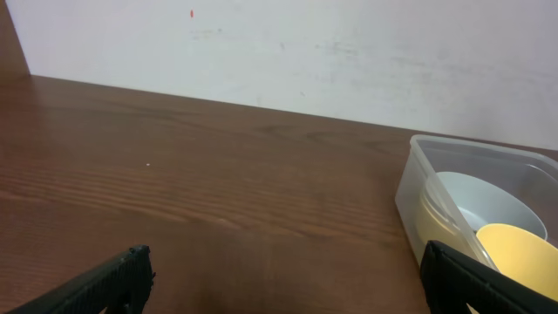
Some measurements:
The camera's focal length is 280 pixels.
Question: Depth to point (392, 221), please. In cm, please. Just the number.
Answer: 36.6

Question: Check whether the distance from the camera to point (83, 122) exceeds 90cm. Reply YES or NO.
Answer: NO.

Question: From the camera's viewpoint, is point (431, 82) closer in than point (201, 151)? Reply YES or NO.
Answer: NO.

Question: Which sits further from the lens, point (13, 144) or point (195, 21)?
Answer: point (195, 21)

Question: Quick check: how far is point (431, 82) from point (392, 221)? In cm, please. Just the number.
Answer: 33.2

